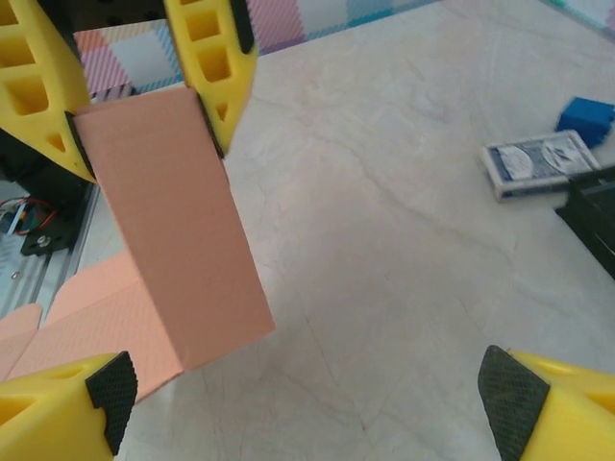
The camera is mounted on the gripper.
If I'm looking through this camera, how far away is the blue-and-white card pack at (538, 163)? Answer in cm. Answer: 35.5
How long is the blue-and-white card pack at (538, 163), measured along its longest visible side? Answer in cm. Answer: 9.3
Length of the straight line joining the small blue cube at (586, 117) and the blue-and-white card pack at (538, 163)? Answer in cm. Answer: 6.8
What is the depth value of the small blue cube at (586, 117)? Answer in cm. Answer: 36.1
